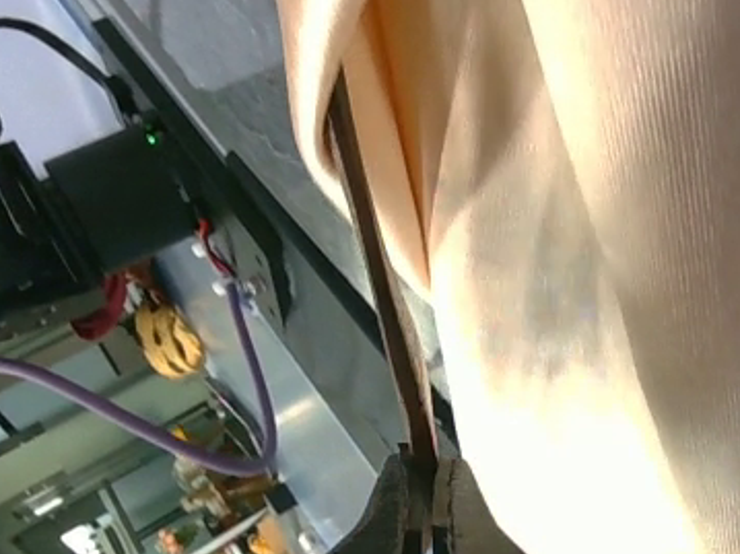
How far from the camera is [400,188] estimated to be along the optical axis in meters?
0.16

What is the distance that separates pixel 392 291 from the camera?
12.9cm

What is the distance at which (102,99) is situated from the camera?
676mm

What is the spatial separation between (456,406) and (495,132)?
6.9 cm

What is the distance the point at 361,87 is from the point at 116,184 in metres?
0.28

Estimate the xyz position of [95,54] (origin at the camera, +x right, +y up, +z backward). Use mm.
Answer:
(-182, 148, -575)

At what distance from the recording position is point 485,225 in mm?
147

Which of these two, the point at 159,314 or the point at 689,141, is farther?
the point at 159,314

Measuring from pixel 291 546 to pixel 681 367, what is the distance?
82.7 cm

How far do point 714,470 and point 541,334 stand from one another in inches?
1.67

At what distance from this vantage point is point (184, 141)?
1.319 ft

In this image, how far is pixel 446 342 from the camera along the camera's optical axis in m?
0.17

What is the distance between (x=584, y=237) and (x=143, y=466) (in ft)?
19.16

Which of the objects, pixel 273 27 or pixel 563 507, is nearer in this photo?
pixel 563 507

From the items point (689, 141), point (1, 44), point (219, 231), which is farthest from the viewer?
point (1, 44)

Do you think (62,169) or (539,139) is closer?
(539,139)

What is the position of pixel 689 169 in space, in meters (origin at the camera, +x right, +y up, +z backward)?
(0.038, 0.013, -0.093)

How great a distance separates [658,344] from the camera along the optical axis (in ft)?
0.35

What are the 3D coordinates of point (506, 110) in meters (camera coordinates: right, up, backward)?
(0.022, 0.027, -0.133)

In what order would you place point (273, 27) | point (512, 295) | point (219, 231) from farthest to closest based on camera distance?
point (219, 231)
point (273, 27)
point (512, 295)

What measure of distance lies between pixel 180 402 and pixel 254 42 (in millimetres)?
5958

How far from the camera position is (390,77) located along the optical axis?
0.15m

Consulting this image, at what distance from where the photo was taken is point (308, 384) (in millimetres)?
456
